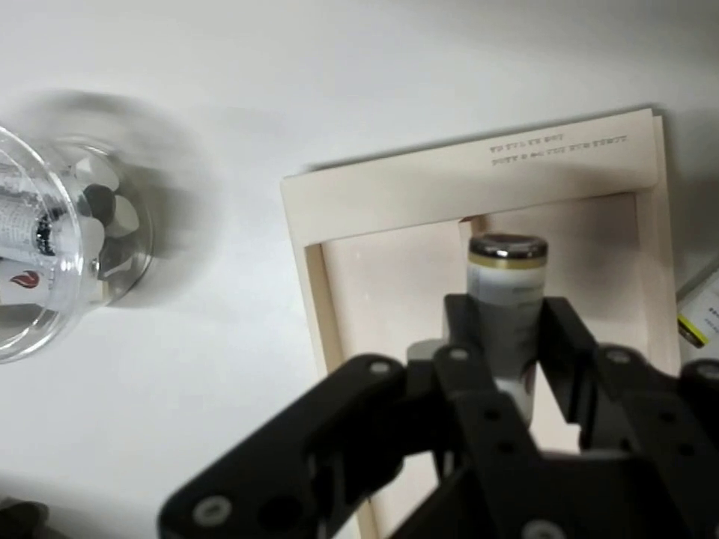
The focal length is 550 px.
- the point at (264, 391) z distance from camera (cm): 33.6
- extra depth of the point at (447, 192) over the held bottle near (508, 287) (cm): 11.2
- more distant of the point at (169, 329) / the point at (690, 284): point at (169, 329)
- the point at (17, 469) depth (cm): 38.4
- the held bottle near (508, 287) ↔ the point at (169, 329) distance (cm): 24.7
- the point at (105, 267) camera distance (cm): 29.0
